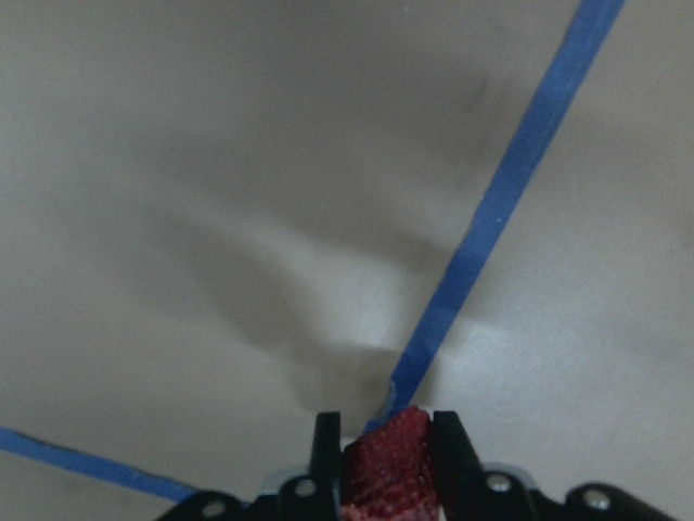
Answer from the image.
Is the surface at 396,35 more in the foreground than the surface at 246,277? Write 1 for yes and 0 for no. 1
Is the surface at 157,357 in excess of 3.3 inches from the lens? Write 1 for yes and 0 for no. 1
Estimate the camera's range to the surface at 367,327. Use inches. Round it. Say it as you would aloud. Six inches
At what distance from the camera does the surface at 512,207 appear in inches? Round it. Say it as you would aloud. Six inches
